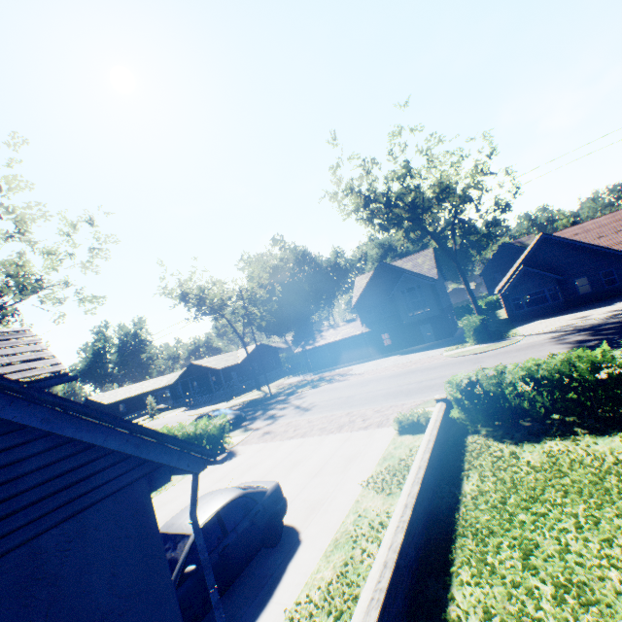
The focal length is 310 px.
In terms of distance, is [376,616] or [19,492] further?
[376,616]

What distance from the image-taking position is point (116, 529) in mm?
3828

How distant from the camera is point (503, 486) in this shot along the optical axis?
7.22m

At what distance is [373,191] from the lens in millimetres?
25672

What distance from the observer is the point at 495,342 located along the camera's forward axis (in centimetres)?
2422

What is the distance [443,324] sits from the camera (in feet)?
118

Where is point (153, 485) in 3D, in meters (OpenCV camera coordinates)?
(-2.25, 2.48, 4.42)

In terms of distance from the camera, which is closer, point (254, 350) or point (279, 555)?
point (279, 555)

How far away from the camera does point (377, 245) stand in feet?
251

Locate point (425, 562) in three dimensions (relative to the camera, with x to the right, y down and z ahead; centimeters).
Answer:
(215, 472, 585)

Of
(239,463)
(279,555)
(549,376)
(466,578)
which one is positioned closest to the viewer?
(466,578)

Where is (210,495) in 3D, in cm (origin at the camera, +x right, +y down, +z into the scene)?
(-254, 465, 785)

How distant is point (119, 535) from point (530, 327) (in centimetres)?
3134

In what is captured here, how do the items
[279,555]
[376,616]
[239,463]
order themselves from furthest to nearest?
[239,463], [279,555], [376,616]

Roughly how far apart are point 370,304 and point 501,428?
30339 mm

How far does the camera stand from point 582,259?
2970 cm

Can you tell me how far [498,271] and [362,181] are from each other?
46208 mm

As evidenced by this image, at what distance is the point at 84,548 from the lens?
3.53m

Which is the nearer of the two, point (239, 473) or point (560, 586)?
point (560, 586)

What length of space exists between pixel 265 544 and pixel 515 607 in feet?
17.0

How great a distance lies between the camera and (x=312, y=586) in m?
6.11

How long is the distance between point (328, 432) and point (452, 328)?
1074 inches

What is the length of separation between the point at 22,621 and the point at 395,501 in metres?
7.32
